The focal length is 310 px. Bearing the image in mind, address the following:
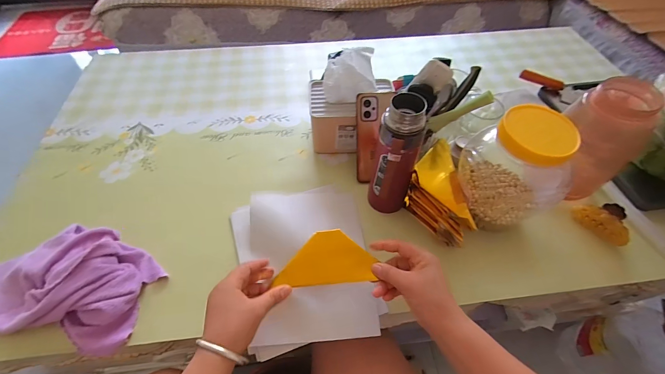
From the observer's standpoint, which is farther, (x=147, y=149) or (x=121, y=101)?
(x=121, y=101)

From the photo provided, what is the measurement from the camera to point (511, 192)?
1.695 ft

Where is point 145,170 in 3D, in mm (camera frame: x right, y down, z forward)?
(-372, -32, 614)

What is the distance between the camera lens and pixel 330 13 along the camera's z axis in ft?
4.060

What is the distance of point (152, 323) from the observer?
17.63 inches

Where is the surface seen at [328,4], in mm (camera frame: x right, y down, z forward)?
(-17, -718, 1216)

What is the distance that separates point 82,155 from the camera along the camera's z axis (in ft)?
2.085

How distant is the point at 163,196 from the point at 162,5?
972 millimetres

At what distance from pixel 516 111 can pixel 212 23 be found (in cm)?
119.4

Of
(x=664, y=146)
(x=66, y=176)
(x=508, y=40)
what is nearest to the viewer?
(x=664, y=146)

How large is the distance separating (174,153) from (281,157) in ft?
0.732

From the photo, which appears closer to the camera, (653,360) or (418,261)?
(418,261)

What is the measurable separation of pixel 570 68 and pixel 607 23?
55.9 centimetres

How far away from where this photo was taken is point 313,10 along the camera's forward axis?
1.225 meters

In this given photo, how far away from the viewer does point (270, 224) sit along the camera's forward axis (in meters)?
0.532

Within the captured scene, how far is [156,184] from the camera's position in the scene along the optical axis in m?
0.595

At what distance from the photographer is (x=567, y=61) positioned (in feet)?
2.785

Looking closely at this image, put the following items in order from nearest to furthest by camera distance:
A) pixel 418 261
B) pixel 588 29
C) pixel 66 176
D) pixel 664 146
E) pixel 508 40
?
1. pixel 418 261
2. pixel 664 146
3. pixel 66 176
4. pixel 508 40
5. pixel 588 29

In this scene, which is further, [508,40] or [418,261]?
[508,40]

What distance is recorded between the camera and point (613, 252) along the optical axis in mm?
526

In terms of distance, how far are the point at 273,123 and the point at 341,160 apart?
0.193 meters

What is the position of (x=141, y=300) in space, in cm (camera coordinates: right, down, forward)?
(-28.2, 16.8, 45.6)

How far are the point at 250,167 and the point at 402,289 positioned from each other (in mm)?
392
